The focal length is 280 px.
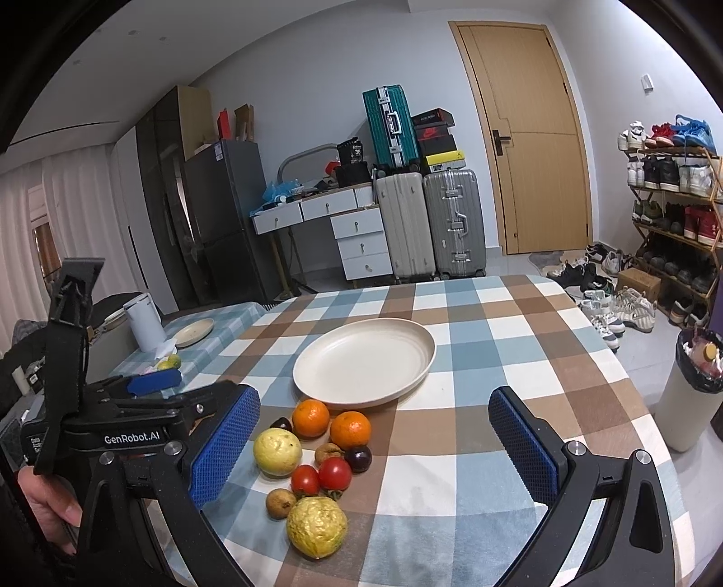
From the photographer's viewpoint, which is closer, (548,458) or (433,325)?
(548,458)

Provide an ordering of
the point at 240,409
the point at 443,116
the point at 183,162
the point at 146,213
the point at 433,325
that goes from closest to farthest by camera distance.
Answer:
the point at 240,409 < the point at 433,325 < the point at 443,116 < the point at 183,162 < the point at 146,213

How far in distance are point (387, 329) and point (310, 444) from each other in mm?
229

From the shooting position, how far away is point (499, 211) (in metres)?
2.04

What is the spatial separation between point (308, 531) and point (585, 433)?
0.26m

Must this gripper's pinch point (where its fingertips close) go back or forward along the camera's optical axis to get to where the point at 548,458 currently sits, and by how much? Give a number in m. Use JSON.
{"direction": "back", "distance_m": 0.067}

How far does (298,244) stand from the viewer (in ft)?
7.84

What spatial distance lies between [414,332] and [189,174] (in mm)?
2478

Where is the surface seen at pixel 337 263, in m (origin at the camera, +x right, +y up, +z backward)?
(-0.322, 0.436, -2.427)

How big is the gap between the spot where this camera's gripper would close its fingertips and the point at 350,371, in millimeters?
257

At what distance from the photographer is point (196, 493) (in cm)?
5.4

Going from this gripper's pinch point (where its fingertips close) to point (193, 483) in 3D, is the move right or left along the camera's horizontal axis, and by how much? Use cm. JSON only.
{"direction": "left", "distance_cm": 5.2}

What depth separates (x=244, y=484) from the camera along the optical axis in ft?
0.74

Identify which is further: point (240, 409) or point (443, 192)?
point (443, 192)

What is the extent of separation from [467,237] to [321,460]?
172.0 cm

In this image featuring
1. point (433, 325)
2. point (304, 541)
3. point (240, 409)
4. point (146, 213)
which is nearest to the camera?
point (240, 409)

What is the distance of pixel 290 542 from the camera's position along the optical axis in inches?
6.48

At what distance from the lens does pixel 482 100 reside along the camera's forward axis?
1.63 m

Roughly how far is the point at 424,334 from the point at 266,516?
0.31m

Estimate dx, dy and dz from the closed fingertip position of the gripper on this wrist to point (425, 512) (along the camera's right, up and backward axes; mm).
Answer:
(41, -125, -50)

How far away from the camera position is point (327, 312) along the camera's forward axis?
0.60 meters

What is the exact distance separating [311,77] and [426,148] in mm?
1316

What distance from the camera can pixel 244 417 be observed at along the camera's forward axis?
9.5 centimetres

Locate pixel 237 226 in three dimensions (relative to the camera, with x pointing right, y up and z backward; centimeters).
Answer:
(-107.0, 67.7, -191.7)

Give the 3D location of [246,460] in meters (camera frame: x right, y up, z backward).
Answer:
(-0.144, -0.168, -0.257)

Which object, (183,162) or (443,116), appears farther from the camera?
(183,162)

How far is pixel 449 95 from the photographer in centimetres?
166.7
